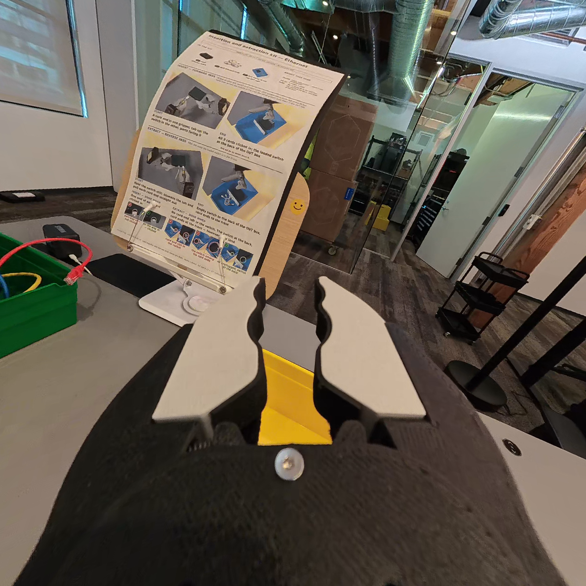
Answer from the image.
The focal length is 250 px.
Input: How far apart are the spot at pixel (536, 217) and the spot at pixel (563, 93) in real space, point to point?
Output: About 6.2 feet
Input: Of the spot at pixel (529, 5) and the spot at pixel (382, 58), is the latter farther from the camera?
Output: Yes
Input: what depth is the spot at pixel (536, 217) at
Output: About 7.0 feet
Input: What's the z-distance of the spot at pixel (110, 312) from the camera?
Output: About 1.6 feet
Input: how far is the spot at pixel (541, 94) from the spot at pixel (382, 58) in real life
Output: About 9.7 feet
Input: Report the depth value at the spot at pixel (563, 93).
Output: About 9.0 feet
